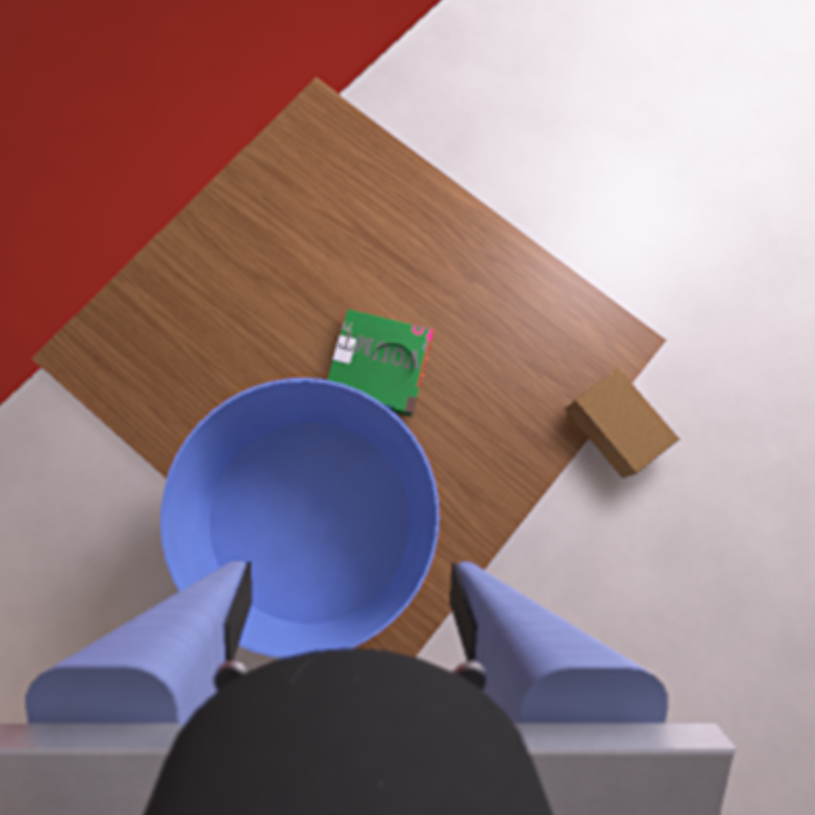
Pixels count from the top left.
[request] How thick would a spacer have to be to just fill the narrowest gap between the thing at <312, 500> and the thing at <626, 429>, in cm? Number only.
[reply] 12.8
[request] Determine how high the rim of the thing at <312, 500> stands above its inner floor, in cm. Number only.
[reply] 7.0
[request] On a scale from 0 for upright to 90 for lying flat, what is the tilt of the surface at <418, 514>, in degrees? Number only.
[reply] 10
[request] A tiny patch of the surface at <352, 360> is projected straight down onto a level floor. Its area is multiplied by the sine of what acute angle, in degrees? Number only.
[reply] 90
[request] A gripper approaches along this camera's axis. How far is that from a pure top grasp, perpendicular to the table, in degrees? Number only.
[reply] 15
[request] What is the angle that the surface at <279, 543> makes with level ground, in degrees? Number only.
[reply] 0
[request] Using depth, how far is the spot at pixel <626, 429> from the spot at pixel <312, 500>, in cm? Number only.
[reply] 22.9
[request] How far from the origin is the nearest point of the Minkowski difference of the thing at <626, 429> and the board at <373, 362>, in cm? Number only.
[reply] 10.9
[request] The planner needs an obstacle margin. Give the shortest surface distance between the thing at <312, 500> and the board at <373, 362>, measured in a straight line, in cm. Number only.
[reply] 1.8
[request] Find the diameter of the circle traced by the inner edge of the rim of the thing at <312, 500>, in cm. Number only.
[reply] 16.4
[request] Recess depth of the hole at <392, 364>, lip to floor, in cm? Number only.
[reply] 0.5
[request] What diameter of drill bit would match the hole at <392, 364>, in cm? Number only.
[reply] 3.4
